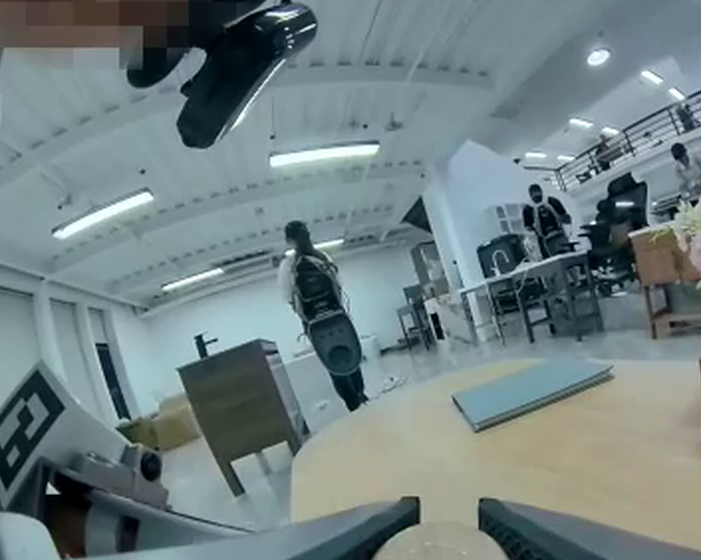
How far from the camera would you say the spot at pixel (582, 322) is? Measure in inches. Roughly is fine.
85 in
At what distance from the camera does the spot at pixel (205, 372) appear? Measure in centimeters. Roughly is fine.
151 cm
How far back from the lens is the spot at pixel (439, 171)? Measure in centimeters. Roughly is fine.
428 cm
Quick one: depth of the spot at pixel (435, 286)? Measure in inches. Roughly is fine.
178 in
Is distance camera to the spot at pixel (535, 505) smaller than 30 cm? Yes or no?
Yes
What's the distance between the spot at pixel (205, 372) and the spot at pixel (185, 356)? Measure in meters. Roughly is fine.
4.50 m
